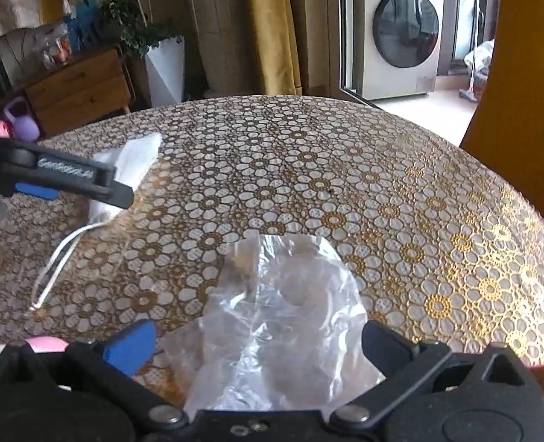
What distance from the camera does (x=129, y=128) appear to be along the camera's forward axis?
0.41m

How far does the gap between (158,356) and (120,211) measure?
156 mm

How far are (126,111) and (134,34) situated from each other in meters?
0.41

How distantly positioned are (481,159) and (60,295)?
0.67 m

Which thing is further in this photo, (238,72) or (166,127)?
(238,72)

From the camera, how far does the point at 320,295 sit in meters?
0.18

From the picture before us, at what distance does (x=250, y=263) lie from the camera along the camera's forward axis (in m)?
0.21

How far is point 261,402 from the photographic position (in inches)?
5.50

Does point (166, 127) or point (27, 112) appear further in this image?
point (27, 112)

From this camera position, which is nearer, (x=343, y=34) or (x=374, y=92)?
(x=343, y=34)

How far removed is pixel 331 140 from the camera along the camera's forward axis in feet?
1.08

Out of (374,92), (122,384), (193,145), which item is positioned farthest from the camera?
(374,92)

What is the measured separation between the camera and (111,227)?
260 millimetres

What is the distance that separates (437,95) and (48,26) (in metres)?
2.29

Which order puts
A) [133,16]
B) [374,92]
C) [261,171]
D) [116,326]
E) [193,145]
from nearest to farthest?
[116,326] < [261,171] < [193,145] < [133,16] < [374,92]

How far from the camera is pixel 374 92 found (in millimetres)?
1527

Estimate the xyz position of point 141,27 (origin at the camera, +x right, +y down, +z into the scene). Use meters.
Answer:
(-0.621, -0.970, 1.256)

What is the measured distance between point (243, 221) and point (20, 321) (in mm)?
211

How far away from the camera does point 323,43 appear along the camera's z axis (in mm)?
1262

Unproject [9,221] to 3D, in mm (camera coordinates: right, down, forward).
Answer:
(-322, -8, 292)

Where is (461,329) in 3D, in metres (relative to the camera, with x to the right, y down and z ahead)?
(0.122, 0.066, 0.168)

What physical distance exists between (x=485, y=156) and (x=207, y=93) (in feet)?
4.78

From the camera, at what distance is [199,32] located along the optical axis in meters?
1.35
